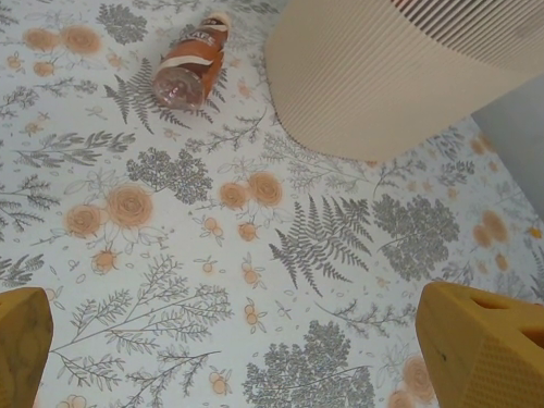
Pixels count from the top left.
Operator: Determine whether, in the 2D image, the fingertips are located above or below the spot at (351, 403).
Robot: Above.
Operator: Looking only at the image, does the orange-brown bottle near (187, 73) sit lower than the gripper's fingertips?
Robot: No.
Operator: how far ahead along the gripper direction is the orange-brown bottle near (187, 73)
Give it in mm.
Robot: Roughly 332 mm.
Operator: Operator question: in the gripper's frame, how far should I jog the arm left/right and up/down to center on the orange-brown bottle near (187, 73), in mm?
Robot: Left 41 mm, down 41 mm.
